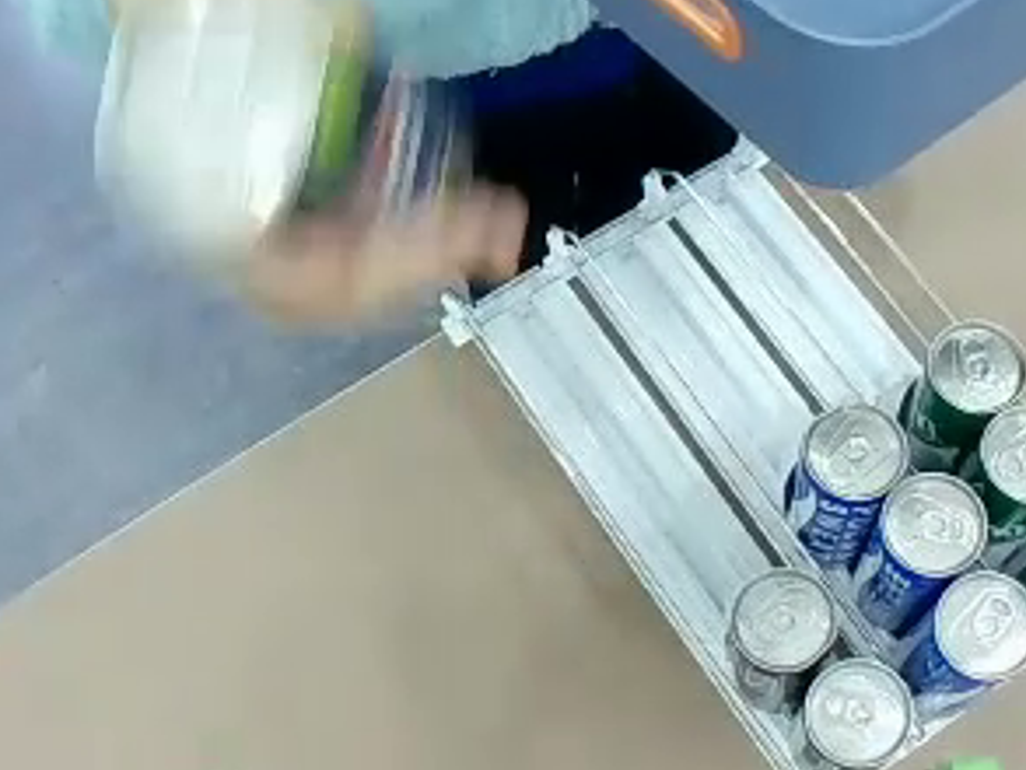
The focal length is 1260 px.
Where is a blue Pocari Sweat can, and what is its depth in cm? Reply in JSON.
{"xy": [852, 463], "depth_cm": 59.8}
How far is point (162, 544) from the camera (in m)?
0.762
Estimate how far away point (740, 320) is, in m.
0.781
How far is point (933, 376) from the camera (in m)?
0.614
